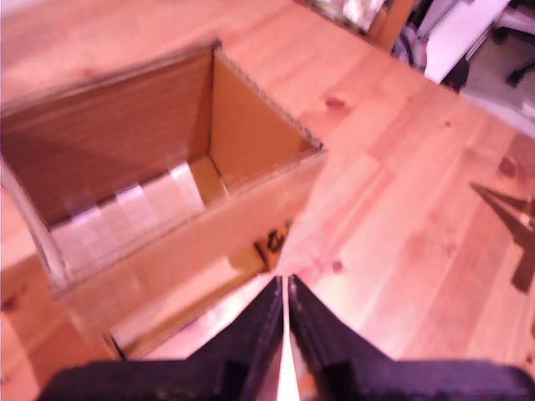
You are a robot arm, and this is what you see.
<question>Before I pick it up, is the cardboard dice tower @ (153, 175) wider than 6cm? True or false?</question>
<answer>true</answer>
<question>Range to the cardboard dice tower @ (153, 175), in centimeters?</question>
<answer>31.3</answer>
